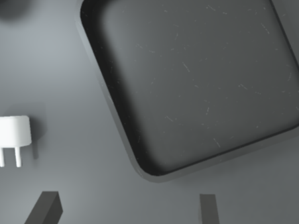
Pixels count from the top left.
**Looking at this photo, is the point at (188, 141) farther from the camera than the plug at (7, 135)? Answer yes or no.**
No.

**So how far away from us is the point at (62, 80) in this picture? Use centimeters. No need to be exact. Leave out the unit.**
25

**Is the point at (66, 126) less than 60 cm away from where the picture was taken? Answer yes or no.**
Yes.

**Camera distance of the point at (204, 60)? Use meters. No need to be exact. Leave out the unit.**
0.20

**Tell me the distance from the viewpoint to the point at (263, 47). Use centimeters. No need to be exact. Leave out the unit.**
19

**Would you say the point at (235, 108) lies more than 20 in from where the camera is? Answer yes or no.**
No.

